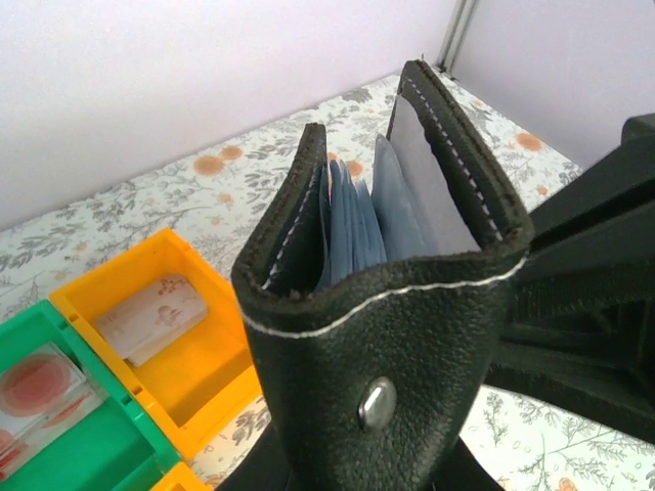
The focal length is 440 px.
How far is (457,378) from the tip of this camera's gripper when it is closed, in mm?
48

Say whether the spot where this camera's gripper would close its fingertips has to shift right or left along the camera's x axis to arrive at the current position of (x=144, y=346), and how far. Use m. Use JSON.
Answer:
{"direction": "left", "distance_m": 0.179}

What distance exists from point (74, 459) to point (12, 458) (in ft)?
0.141

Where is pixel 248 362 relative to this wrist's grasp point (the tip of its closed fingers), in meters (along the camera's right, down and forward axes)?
(-0.087, 0.085, 0.360)

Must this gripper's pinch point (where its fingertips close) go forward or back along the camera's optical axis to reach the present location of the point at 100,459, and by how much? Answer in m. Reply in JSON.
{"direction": "forward", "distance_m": 0.292}

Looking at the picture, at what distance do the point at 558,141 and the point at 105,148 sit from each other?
29.37 inches

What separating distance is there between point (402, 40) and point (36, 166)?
0.602 m

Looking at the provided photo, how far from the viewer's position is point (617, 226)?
92 mm

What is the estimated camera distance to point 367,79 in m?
0.791

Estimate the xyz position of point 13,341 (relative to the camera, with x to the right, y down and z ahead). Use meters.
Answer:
(-0.260, 0.079, 0.380)

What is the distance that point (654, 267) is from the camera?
81mm

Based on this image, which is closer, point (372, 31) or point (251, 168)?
point (251, 168)

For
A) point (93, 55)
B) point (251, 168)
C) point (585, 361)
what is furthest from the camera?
point (251, 168)

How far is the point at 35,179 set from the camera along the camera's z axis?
1.678 feet

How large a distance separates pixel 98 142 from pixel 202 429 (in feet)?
1.163

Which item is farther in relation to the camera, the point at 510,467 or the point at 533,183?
the point at 533,183

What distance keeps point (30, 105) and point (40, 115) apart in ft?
0.044

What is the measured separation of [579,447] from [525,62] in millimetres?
650

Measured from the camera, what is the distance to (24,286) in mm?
480

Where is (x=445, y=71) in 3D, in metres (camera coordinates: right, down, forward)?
(0.245, -0.361, 0.901)

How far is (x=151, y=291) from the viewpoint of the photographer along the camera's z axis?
458mm

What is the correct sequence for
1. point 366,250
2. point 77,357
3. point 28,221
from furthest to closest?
point 28,221, point 77,357, point 366,250

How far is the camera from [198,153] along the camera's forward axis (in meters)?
0.633

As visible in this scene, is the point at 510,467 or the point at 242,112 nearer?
the point at 510,467

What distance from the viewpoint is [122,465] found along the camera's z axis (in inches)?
15.18

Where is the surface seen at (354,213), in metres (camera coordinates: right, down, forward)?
(0.006, -0.006, 0.089)

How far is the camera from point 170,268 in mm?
469
